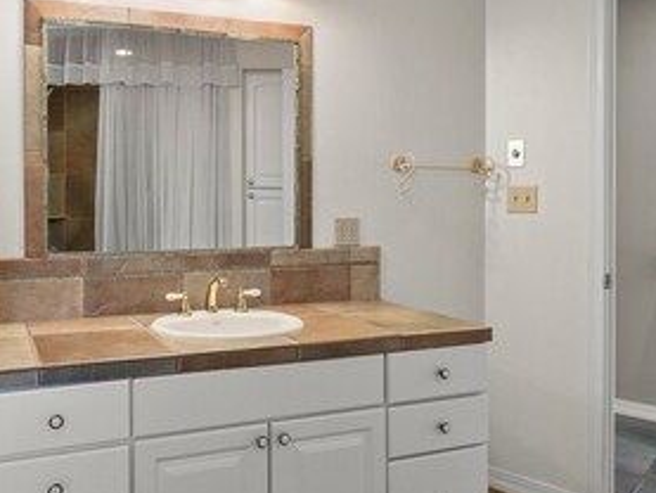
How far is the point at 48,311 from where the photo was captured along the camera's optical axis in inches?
80.6

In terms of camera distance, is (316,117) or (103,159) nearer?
(103,159)

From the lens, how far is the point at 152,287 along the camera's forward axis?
2243 millimetres

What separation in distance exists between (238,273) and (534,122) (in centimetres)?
139

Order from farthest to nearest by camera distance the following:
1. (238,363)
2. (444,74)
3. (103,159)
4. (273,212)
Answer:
(444,74) > (273,212) > (103,159) > (238,363)

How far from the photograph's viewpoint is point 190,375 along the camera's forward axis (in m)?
1.71

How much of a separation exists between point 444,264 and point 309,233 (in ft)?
2.25

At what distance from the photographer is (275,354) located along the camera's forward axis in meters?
1.84

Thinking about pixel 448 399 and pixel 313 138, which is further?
pixel 313 138

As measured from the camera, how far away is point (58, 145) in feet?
6.70

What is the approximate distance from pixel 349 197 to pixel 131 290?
0.96 meters

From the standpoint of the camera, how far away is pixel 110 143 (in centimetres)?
214

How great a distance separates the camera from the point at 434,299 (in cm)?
297

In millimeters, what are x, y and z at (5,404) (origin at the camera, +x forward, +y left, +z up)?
(1456, 747, -368)

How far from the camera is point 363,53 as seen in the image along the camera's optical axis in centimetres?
272

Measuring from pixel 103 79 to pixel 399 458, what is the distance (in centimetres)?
151

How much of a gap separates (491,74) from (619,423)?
2.18m

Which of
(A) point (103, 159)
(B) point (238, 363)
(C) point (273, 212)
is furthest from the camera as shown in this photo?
(C) point (273, 212)

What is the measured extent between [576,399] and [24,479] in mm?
2152

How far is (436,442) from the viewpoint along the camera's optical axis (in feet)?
7.13

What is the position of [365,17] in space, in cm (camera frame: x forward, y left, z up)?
(272, -13, 91)

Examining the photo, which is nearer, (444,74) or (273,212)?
(273,212)

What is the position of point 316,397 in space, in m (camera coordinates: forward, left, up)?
(1.93, 0.05, -0.42)
